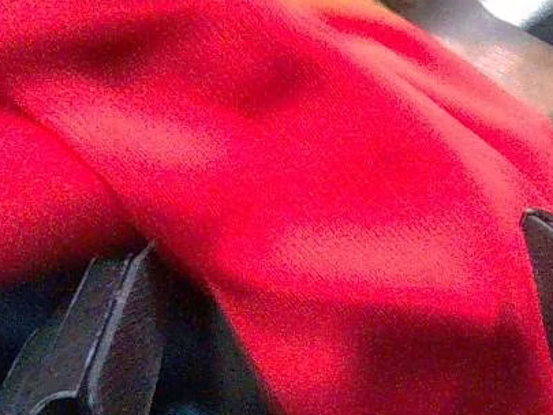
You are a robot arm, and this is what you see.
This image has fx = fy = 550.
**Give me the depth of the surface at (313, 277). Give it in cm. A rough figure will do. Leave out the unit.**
9

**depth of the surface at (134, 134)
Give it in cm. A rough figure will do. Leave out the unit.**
8

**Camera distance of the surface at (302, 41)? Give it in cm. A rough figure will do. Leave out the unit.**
9

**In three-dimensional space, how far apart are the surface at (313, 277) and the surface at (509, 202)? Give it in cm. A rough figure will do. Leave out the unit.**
5

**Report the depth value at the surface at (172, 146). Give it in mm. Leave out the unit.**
86

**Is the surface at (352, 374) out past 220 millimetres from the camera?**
no

